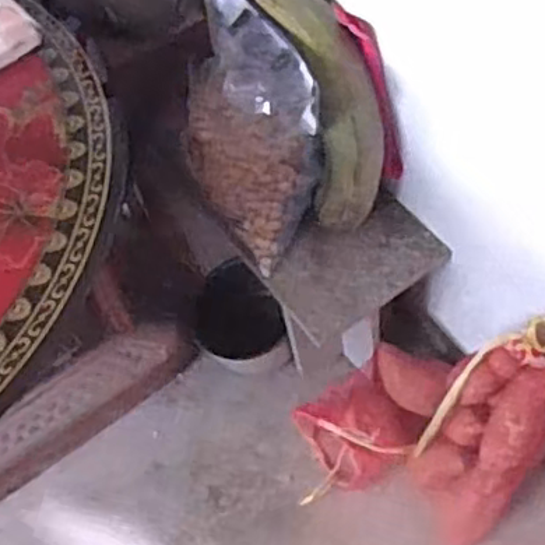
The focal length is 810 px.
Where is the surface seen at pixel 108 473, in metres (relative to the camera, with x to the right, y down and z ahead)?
(-0.290, 0.354, 1.450)

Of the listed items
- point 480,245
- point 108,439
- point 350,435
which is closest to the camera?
point 480,245

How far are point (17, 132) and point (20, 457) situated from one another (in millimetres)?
616

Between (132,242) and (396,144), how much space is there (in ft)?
1.681

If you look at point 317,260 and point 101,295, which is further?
point 101,295

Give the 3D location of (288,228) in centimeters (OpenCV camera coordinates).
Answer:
(2.4, -6.6, 120.8)

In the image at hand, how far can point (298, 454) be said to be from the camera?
1401mm

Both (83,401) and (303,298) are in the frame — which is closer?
(303,298)

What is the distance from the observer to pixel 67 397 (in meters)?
1.404

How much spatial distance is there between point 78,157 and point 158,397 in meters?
0.609

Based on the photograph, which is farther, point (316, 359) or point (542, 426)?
point (316, 359)

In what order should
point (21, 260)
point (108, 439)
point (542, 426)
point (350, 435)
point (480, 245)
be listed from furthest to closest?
point (108, 439)
point (350, 435)
point (480, 245)
point (542, 426)
point (21, 260)

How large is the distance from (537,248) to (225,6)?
0.566 meters

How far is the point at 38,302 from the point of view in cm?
88.6

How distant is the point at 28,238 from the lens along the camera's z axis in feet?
3.179

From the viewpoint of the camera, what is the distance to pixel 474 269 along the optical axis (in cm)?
122.8

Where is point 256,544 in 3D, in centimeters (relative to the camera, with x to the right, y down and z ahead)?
(-2.6, 44.4, 133.9)

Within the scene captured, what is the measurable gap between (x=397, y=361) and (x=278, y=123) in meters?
0.461

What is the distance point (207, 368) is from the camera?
4.897ft

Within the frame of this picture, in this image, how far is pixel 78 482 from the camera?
144.6 cm

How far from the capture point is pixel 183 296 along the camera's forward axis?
4.853ft

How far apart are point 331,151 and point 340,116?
2.20 inches

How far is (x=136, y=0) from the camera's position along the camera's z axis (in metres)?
1.117
